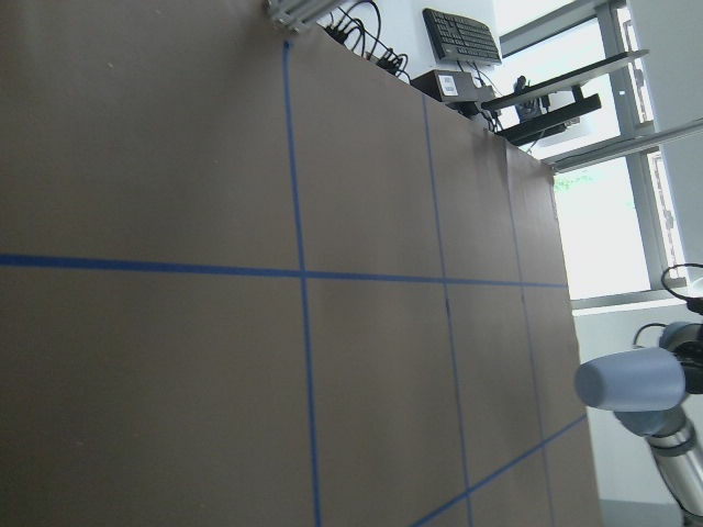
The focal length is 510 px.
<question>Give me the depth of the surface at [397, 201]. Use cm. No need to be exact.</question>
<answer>91 centimetres</answer>
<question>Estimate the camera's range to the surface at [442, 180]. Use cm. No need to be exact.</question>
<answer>106 centimetres</answer>
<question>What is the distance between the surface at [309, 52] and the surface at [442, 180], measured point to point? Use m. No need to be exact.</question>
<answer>0.40 metres</answer>
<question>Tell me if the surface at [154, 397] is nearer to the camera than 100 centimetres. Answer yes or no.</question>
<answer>yes</answer>
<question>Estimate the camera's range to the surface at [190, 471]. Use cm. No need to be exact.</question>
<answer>52 centimetres</answer>
